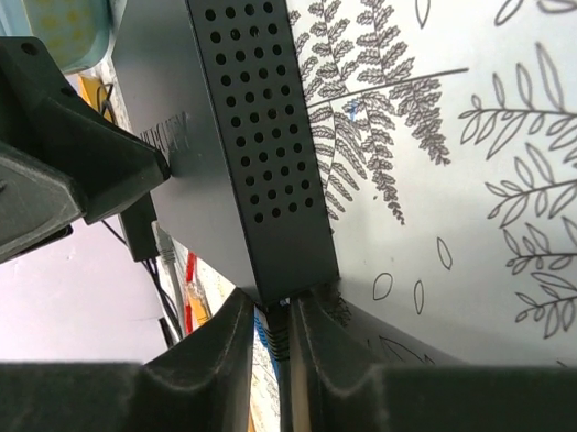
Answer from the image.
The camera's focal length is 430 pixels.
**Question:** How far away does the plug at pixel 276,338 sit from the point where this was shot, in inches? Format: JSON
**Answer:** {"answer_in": 5.6}

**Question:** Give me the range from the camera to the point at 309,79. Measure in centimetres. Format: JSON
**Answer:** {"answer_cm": 11.0}

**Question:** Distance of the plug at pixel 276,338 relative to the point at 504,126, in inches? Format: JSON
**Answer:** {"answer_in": 3.9}

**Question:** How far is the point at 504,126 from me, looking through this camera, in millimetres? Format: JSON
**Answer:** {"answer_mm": 66}

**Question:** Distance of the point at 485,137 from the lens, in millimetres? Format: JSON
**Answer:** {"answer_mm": 69}

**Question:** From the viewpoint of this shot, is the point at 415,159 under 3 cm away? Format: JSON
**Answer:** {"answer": false}

